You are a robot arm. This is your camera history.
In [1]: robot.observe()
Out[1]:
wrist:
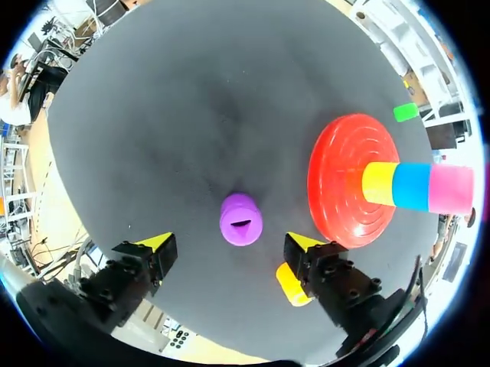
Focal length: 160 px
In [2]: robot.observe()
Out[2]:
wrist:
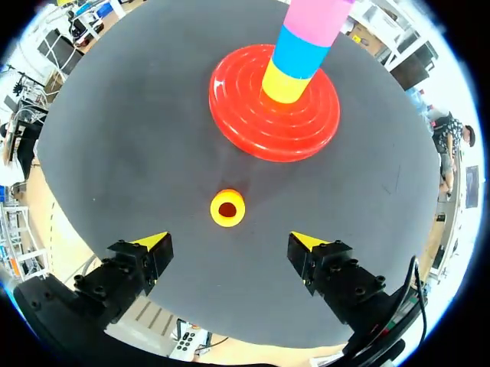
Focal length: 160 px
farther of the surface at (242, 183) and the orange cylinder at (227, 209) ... surface at (242, 183)
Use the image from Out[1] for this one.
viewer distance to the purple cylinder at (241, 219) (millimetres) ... 107
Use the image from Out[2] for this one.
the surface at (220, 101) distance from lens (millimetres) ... 160
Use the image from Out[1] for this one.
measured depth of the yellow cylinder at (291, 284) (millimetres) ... 130
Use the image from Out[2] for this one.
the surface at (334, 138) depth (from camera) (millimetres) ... 182
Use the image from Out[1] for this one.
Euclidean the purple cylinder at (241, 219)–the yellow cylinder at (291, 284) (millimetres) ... 97
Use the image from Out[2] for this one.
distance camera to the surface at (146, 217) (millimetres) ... 173
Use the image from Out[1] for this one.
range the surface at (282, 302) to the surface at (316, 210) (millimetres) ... 140
